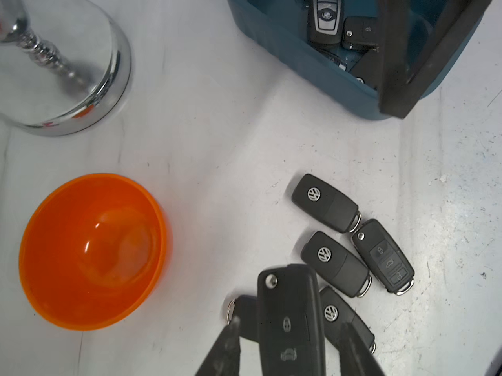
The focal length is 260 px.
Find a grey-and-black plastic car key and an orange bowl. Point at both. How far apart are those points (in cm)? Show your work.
Grey-and-black plastic car key: pixel (325, 255), depth: about 24.1 cm
Orange bowl: pixel (93, 254), depth: about 23.5 cm
Gap in the image plane: about 20.9 cm
Depth gap = 24.1 - 23.5 = 0.6 cm
Distance = sqrt(gap in the image plane^2 + depth gap^2) = sqrt(20.9^2 + 0.6^2) = 20.9 cm
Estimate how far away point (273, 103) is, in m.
0.284
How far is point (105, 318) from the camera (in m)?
0.196
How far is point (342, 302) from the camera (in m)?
0.235
